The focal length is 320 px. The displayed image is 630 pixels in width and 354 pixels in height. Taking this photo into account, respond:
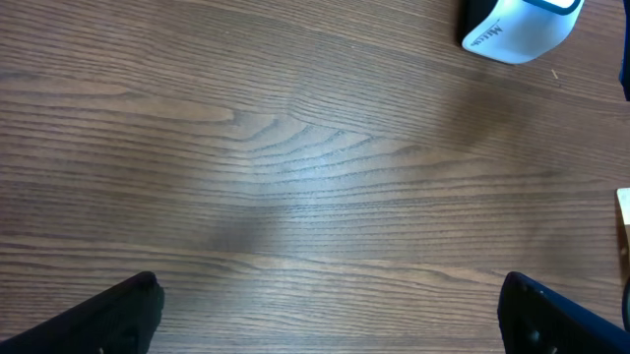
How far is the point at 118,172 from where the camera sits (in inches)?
10.04

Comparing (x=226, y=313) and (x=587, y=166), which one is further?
(x=587, y=166)

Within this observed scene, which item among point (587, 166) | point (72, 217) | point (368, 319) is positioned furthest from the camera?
point (587, 166)

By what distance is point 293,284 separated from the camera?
11.36 inches

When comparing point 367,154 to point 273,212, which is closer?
point 273,212

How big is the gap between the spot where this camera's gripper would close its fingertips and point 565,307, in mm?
61

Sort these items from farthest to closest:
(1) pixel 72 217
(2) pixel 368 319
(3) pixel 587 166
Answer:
(3) pixel 587 166
(2) pixel 368 319
(1) pixel 72 217

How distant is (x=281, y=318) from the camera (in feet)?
0.94

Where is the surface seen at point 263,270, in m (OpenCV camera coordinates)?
(-0.047, 0.082, 0.282)

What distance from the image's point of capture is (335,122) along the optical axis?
0.30 metres

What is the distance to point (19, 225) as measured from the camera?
0.778 ft

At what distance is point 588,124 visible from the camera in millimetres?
385

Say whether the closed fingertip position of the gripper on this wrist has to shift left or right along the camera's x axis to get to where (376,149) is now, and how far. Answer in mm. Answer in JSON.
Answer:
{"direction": "right", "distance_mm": 59}

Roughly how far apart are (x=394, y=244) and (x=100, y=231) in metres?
0.26

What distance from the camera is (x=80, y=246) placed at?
247 mm

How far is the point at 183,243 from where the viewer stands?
10.46 inches

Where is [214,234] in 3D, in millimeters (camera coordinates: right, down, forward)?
(-87, 48, 272)

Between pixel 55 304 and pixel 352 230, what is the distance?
0.25 meters

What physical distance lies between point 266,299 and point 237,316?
1.08 inches

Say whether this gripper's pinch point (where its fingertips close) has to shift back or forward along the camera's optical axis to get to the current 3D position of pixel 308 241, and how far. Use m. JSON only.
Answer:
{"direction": "forward", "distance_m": 0.198}

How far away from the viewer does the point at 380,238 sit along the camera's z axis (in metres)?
0.31

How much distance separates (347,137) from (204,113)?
5.16 inches

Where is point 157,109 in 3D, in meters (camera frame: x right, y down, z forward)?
(-0.132, -0.057, 0.264)

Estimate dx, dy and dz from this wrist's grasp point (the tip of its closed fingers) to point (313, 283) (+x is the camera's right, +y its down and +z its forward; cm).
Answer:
(-0.2, 6.3, 19.8)

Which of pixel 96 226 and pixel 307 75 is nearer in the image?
pixel 96 226

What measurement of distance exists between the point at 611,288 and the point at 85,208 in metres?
0.57

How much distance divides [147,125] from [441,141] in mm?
278
